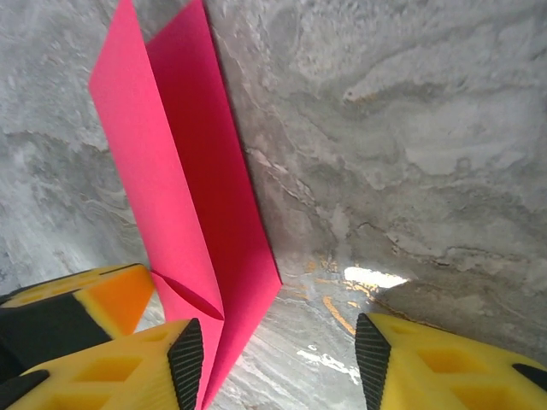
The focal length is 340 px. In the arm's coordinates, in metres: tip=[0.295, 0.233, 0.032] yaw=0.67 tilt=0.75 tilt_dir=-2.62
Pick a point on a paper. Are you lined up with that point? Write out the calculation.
Paper: at (202, 196)
Where the gripper would land if lowered straight down: (317, 301)
Gap right in the image ≈ -0.030 m
Gap up in the image ≈ 0.034 m
Image right, in the arm's axes = (cos(yaw), sin(yaw)) = (cos(0.67), sin(0.67)) = (0.784, 0.621)
Image up, in the arm's axes = (-sin(yaw), cos(yaw)) = (-0.621, 0.784)
Move = gap right × image right + gap up × image up = -0.030 × (0.784, 0.621) + 0.034 × (-0.621, 0.784) = (-0.045, 0.008) m
New position = tip + move = (0.295, 0.233) + (-0.045, 0.008) = (0.250, 0.241) m
Length of the move = √((-0.045)² + 0.008²) = 0.046 m
Lined up (within 0.02 m)? 0.046 ≥ 0.02, so no
